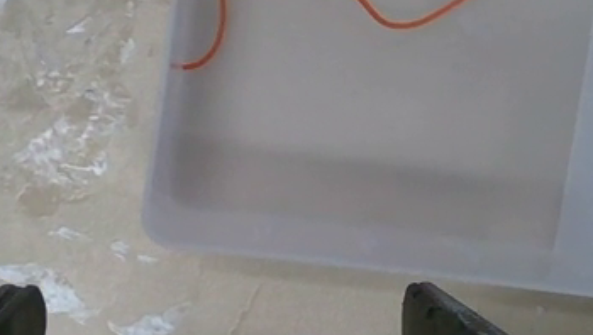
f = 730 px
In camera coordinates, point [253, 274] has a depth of 10.5 inches.
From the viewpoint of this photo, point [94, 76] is 10.1 inches away.
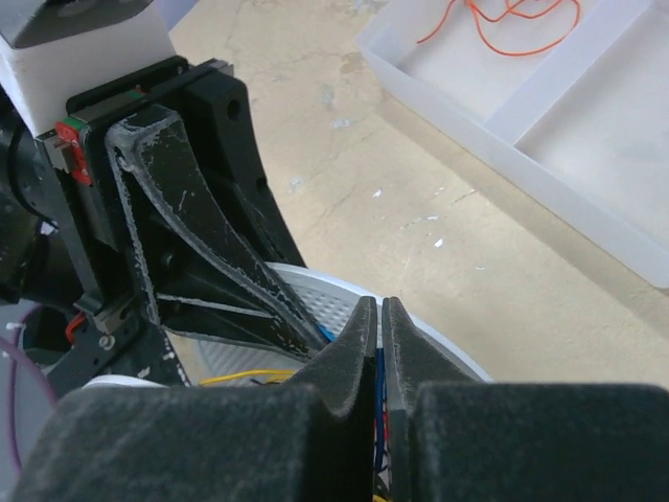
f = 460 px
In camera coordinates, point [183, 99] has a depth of 6.4 inches.
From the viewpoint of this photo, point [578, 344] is 10.5 inches away.
